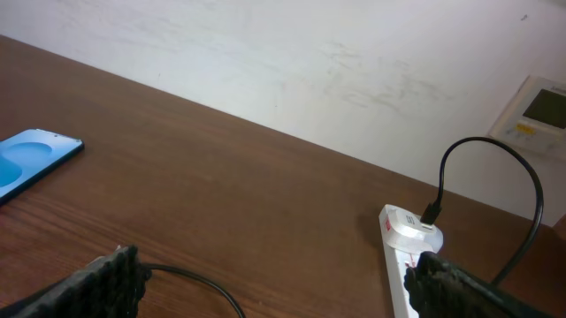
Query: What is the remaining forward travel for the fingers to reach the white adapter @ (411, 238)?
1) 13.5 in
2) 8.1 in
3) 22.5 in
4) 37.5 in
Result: 2)
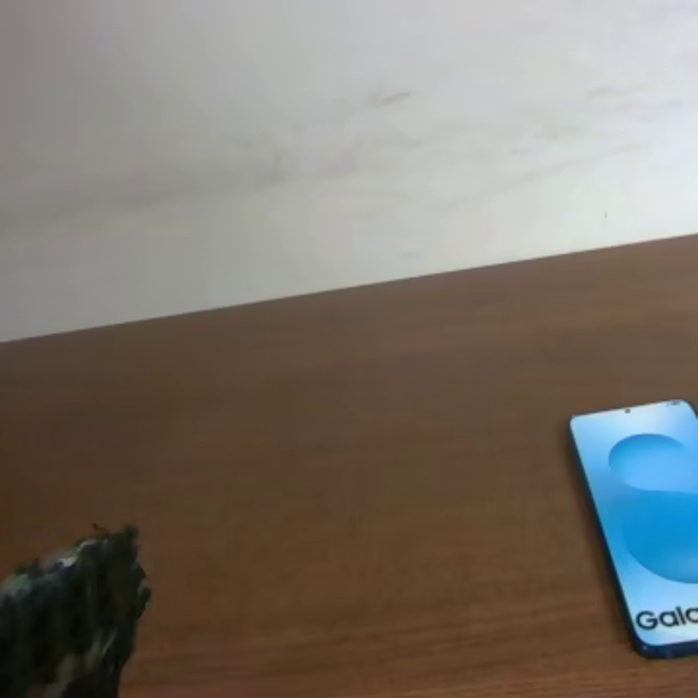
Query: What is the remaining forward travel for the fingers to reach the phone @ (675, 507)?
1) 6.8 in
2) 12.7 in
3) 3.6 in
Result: 1)
